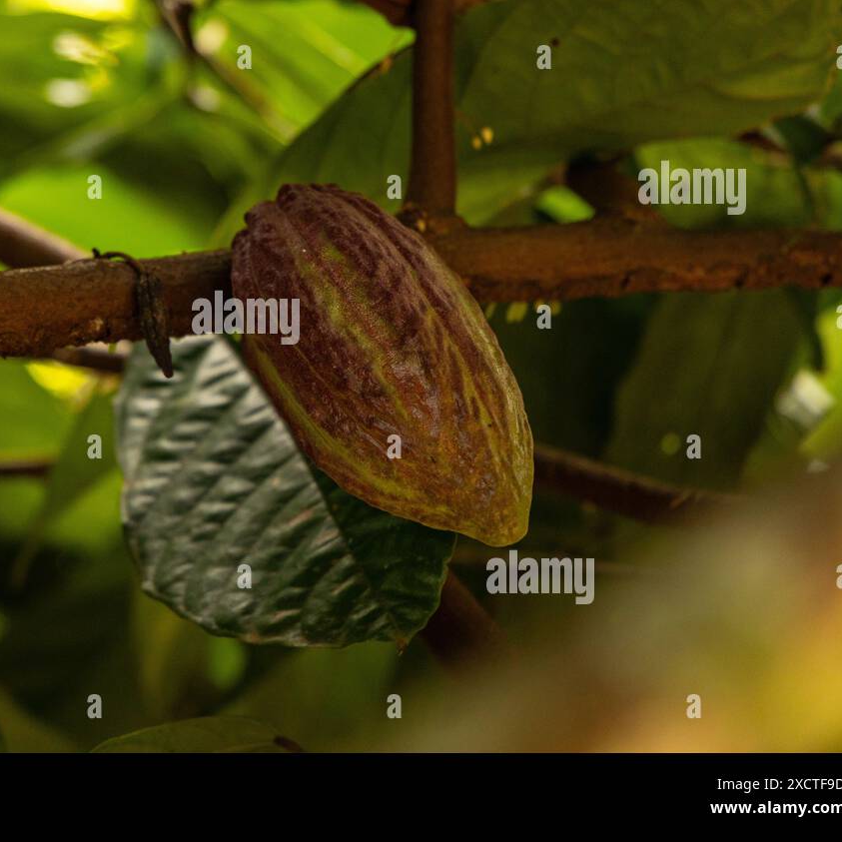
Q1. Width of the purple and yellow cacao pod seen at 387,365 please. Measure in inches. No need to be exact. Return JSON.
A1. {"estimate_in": 3}

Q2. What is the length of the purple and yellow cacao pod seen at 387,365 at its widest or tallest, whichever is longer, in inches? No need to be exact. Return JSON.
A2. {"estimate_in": 6}

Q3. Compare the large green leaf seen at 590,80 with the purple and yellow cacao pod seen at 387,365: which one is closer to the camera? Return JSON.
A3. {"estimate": "purple and yellow cacao pod"}

